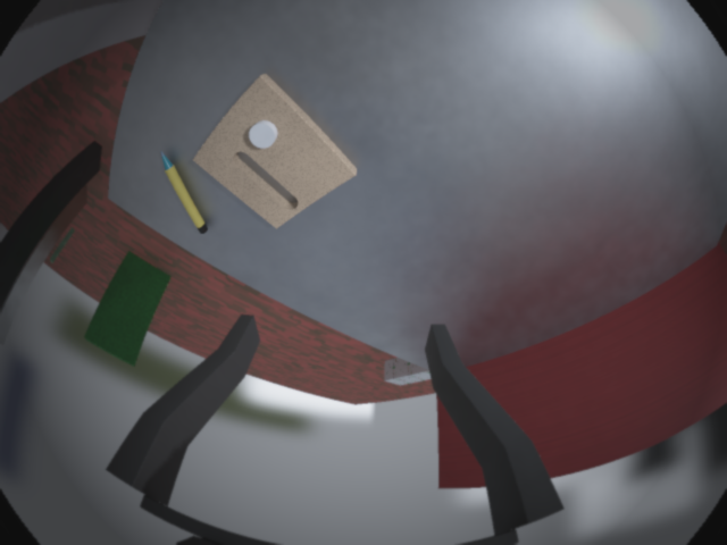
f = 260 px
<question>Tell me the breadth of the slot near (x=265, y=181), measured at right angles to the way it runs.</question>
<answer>16 mm</answer>
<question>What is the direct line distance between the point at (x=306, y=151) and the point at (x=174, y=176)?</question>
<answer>133 mm</answer>
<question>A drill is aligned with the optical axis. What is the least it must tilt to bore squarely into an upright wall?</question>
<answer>38°</answer>
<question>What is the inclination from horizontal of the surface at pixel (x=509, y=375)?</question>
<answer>90°</answer>
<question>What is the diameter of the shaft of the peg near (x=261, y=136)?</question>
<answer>20 mm</answer>
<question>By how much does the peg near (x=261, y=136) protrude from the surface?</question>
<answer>6 mm</answer>
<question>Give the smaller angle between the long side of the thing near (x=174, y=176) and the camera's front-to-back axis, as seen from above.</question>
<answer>6°</answer>
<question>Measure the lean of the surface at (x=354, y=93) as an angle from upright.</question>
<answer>90°</answer>
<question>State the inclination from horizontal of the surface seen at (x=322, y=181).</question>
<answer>0°</answer>
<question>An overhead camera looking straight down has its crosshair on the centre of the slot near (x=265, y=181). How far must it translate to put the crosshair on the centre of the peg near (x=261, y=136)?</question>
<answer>44 mm</answer>
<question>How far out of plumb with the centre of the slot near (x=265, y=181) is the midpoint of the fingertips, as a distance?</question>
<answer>76 mm</answer>
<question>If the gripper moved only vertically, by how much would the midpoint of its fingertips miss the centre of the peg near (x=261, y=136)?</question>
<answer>93 mm</answer>
